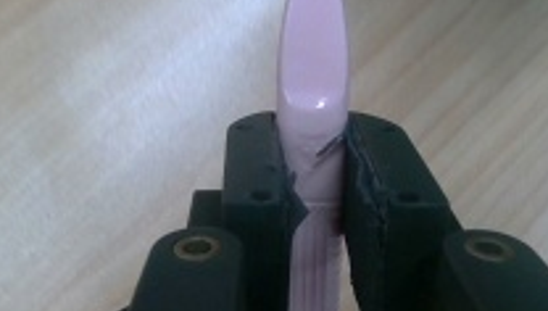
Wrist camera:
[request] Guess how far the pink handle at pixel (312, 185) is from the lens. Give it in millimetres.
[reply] approx. 94 mm
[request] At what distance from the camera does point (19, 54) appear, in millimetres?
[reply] approx. 180 mm
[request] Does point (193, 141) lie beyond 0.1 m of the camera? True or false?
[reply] true
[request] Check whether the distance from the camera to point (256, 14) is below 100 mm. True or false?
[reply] false
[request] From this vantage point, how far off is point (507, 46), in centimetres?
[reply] approx. 19.1 cm
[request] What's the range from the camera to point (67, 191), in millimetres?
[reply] approx. 179 mm
